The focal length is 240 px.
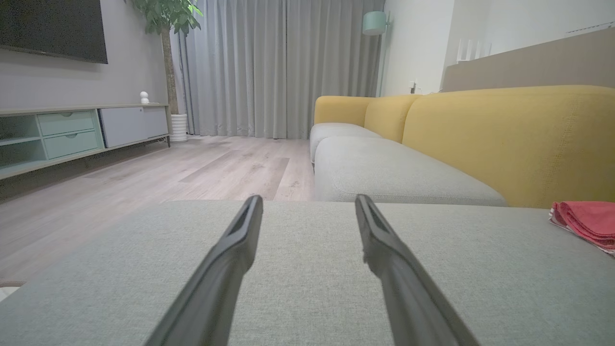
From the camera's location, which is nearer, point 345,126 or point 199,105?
point 345,126

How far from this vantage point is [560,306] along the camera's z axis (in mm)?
237

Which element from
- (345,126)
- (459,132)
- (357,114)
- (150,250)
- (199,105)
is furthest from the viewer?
(199,105)

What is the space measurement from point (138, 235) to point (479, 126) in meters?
1.11

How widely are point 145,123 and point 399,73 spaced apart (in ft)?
9.06

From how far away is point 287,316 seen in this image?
0.22 metres

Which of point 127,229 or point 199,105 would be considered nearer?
point 127,229

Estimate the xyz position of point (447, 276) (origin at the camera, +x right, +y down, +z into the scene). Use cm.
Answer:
(16.6, 11.1, 27.8)

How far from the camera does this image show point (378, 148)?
116.3cm

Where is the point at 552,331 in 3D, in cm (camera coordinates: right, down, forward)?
(23.7, 14.3, 21.2)

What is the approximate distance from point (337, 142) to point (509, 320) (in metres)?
1.20

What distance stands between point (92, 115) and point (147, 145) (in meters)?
1.18

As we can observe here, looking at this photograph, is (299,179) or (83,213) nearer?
(83,213)

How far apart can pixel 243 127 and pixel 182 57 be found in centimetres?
132.2

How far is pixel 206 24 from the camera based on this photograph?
3295 mm

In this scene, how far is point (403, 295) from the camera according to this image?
2.46 inches

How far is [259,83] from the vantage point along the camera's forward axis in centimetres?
354.6

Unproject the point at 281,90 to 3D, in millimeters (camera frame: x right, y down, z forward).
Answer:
(-422, -1446, 3562)

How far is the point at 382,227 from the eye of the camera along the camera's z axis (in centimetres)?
8.6

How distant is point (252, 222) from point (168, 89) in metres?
3.60

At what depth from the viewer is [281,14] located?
127.89 inches

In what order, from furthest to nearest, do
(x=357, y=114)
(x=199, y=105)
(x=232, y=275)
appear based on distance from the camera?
(x=199, y=105) > (x=357, y=114) > (x=232, y=275)

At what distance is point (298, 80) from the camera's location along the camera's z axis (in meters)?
3.52
